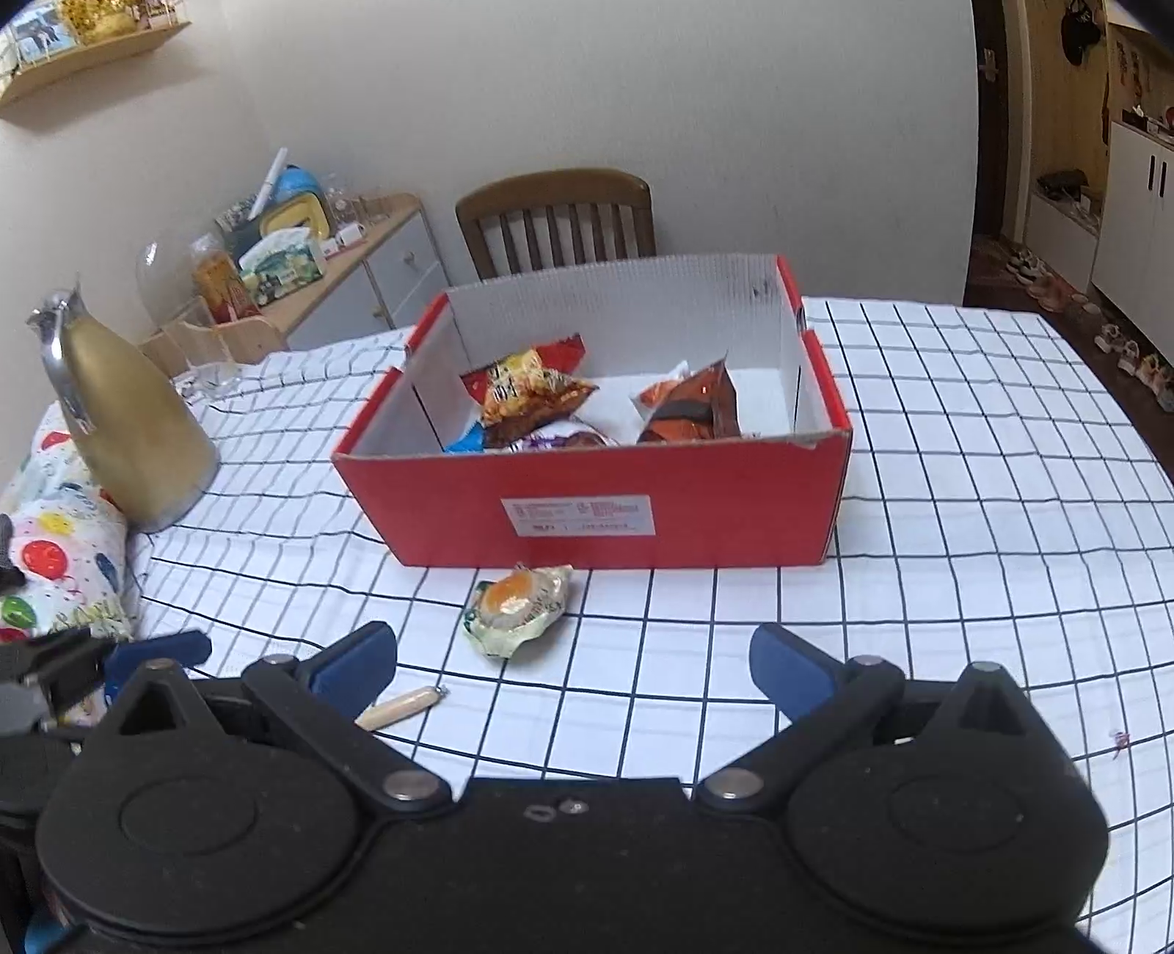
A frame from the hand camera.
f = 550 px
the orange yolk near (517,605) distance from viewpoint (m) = 0.29
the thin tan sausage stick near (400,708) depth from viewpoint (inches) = 11
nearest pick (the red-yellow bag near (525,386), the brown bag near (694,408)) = brown bag
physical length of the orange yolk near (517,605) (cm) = 7
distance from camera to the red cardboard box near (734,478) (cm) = 25
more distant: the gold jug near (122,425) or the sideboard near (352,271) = sideboard
